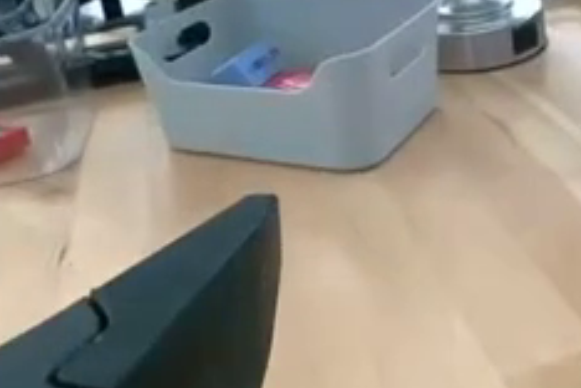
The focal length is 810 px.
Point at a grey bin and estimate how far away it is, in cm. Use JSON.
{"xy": [326, 123], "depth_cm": 50.6}
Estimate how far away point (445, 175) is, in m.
0.501
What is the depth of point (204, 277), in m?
0.078
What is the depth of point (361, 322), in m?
0.379
